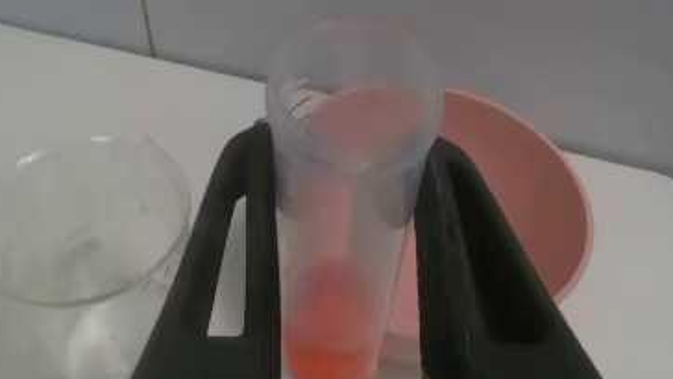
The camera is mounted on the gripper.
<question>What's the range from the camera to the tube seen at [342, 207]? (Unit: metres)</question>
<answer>0.116 m.</answer>
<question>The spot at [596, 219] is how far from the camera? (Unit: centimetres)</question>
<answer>37.4 cm.</answer>
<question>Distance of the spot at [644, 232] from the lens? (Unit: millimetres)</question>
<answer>371 mm.</answer>
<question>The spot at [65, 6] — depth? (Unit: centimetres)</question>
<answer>43.1 cm.</answer>
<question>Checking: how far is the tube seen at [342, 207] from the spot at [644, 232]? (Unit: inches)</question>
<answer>12.3 in.</answer>
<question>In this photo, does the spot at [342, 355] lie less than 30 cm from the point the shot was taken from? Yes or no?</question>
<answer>Yes.</answer>
